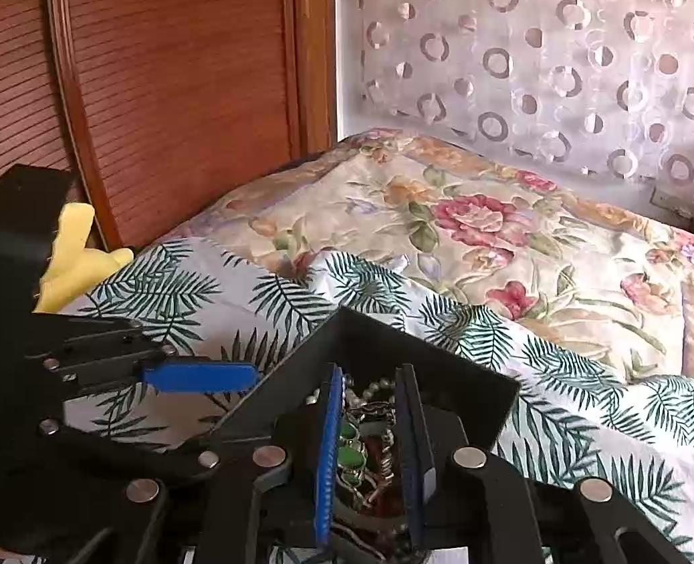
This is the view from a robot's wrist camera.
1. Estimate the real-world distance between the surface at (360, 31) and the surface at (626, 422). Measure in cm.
209.8 centimeters
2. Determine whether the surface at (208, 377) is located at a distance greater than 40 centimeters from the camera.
nope
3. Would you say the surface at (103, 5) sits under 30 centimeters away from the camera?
nope
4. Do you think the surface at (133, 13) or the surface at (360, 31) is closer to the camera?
the surface at (133, 13)
